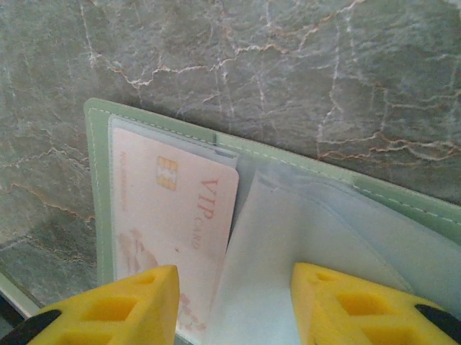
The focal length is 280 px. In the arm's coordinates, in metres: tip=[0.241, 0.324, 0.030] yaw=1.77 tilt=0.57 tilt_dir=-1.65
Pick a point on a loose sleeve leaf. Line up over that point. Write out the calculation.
Loose sleeve leaf: pixel (288, 244)
Spot straight below the gripper: (246, 262)
Gap right in the picture ≈ 0.015 m
Gap up in the picture ≈ 0.011 m
Picture right, in the arm's axes = (cos(yaw), sin(yaw)) = (cos(1.77), sin(1.77)) = (-0.198, 0.980)
Picture up, in the arm's axes = (-sin(yaw), cos(yaw)) = (-0.980, -0.198)
Move = gap right × picture right + gap up × picture up = 0.015 × (-0.198, 0.980) + 0.011 × (-0.980, -0.198) = (-0.014, 0.013) m
New position = tip + move = (0.241, 0.324) + (-0.014, 0.013) = (0.227, 0.337) m
Length of the move = √((-0.014)² + 0.013²) = 0.019 m
Lined up before the move (within 0.02 m)? 0.019 < 0.02, so yes
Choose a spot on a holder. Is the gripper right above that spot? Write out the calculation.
Holder: pixel (97, 180)
Spot straight below the gripper: (246, 262)
Gap right in the picture ≈ -0.083 m
Gap up in the picture ≈ 0.016 m
Picture right, in the arm's axes = (cos(yaw), sin(yaw)) = (cos(1.77), sin(1.77)) = (-0.198, 0.980)
Picture up, in the arm's axes = (-sin(yaw), cos(yaw)) = (-0.980, -0.198)
Move = gap right × picture right + gap up × picture up = -0.083 × (-0.198, 0.980) + 0.016 × (-0.980, -0.198) = (0.001, -0.085) m
New position = tip + move = (0.241, 0.324) + (0.001, -0.085) = (0.242, 0.239) m
Length of the move = √(0.001² + (-0.085)²) = 0.085 m
Lined up (within 0.02 m)? 0.085 ≥ 0.02, so no
